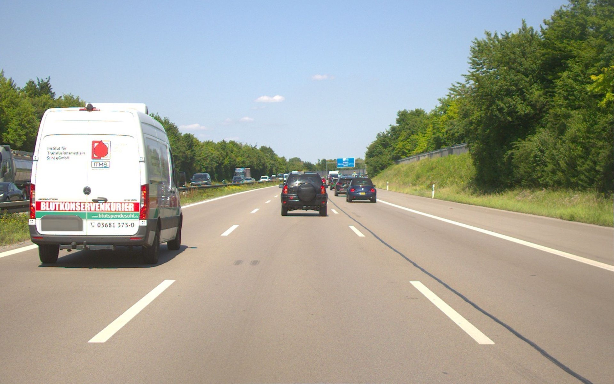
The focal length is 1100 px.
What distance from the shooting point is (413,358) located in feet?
30.3

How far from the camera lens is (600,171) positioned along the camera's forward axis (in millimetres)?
49709

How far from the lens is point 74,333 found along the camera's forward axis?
10516 mm

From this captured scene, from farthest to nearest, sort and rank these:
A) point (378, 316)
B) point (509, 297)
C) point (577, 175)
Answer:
point (577, 175) → point (509, 297) → point (378, 316)

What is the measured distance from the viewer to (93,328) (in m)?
10.8

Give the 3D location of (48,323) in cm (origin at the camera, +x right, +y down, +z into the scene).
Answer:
(-261, 137, 1118)

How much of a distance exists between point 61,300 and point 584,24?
168 ft

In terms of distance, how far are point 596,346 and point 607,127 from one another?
3681cm

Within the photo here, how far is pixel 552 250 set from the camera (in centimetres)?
2300

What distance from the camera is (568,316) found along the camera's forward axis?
40.4ft

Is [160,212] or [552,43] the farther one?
[552,43]

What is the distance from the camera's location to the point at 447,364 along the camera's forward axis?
29.4 ft

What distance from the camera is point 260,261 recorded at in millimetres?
19058

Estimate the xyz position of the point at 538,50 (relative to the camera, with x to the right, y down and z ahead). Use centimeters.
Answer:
(1378, -804, 6460)

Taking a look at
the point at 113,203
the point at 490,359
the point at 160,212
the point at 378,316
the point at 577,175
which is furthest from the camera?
the point at 577,175

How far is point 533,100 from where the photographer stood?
2546 inches

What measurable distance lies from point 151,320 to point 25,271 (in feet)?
19.8

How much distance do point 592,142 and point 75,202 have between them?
1534 inches

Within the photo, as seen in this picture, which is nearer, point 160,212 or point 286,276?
point 286,276

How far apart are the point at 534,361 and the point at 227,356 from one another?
100 inches

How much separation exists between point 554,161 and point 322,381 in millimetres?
53682

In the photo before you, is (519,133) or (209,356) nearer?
(209,356)

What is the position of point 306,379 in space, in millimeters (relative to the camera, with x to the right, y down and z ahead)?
(10, 1420, 8215)
